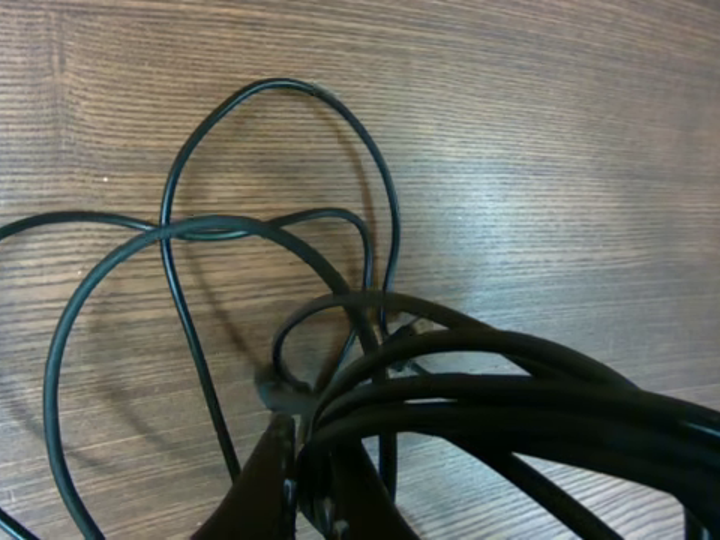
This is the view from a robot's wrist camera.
### Let me know the depth of the spot at pixel (x=86, y=150). No need to be exact. Reply in plain English.
From the lens, the spot at pixel (x=86, y=150) is about 6 inches away.

### Let me know the depth of the spot at pixel (x=17, y=51). No need to be exact. Reply in plain English.
From the lens, the spot at pixel (x=17, y=51) is about 6 inches away.

### Let me know the depth of the spot at pixel (x=423, y=446). No need to be exact. Reply in plain English.
From the lens, the spot at pixel (x=423, y=446) is about 10 inches away.

### Let me know the depth of the spot at pixel (x=48, y=453). No need to be exact. Reply in plain English.
From the lens, the spot at pixel (x=48, y=453) is about 6 inches away.

### Let me know the depth of the spot at pixel (x=530, y=212). No need to be exact. Reply in plain English.
From the lens, the spot at pixel (x=530, y=212) is about 10 inches away.

### Let me know the depth of the spot at pixel (x=479, y=129). No need to be exact. Reply in plain English.
From the lens, the spot at pixel (x=479, y=129) is about 9 inches away.

### Distance, the spot at pixel (x=623, y=420) to the spot at pixel (x=17, y=51)? No need to be exact. Reply in plain English.
Measured in 3D, the distance from the spot at pixel (x=623, y=420) to the spot at pixel (x=17, y=51) is 7 inches.

